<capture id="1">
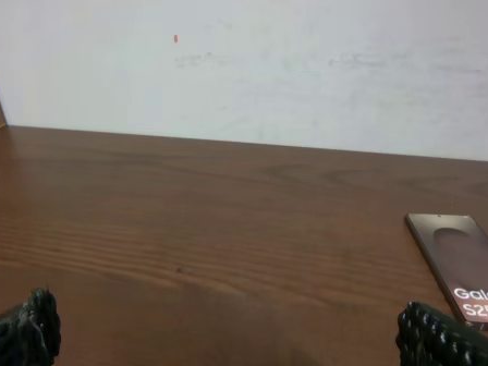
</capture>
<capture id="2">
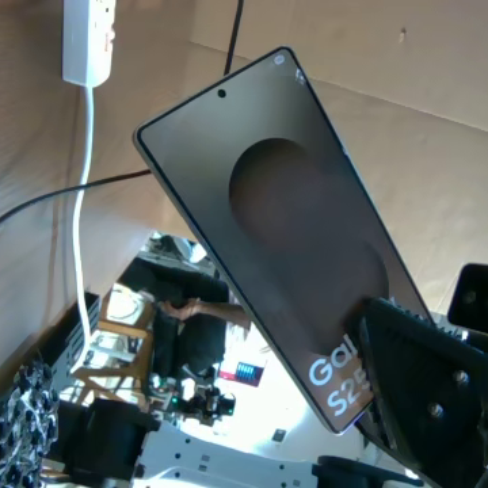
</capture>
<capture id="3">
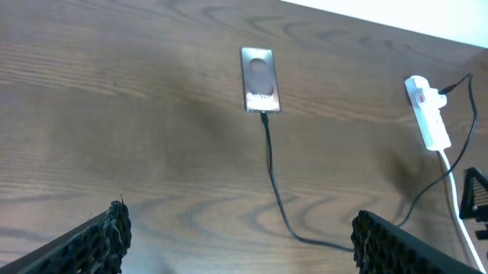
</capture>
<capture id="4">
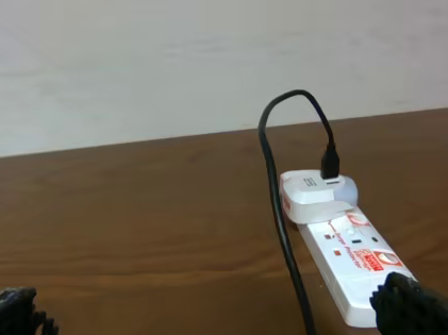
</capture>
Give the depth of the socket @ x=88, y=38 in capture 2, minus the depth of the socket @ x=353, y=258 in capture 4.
10.7 centimetres

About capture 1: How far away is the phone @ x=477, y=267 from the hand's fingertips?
Around 34.7 centimetres

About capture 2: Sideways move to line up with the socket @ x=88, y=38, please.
Left 17.3 centimetres

